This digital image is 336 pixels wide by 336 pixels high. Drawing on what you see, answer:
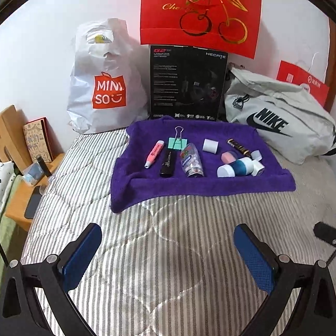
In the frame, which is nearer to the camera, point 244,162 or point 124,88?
point 244,162

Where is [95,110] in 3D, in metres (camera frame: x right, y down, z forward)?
(-0.187, -0.152, 0.362)

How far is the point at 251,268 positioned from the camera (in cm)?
7.1

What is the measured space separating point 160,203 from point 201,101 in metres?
0.331

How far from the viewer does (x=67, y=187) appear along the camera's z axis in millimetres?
287

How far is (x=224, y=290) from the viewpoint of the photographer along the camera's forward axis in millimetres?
159

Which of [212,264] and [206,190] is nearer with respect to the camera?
[212,264]

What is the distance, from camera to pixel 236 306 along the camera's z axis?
0.137 m

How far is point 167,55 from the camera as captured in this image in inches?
13.49

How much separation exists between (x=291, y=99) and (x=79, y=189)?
58.8 cm

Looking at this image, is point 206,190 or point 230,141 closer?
point 206,190

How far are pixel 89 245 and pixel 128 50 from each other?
389mm

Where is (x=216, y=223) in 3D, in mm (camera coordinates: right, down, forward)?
(79, 90, 239)

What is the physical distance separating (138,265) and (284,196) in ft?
1.054

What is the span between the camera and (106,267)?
182 millimetres

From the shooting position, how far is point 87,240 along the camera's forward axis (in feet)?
0.262

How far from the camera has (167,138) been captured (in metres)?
0.397
